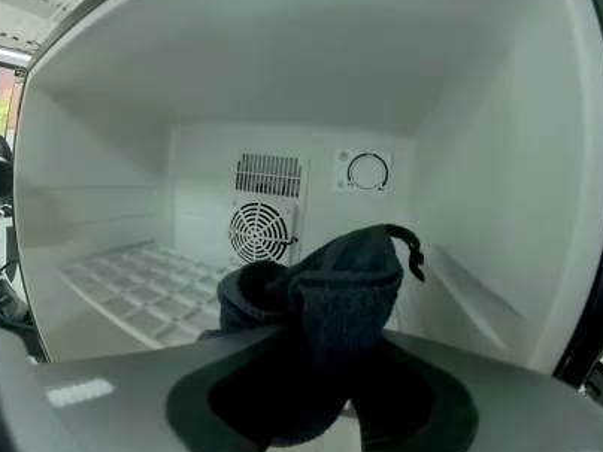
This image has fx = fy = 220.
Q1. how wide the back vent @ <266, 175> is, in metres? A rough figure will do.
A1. Around 0.05m, I'd say.

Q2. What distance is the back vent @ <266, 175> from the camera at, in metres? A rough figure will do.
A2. Maybe 0.27m.

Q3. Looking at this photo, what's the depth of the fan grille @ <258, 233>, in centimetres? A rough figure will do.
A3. Maybe 27cm.

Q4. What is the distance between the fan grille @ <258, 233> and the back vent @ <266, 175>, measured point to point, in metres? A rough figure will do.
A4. About 0.07m apart.

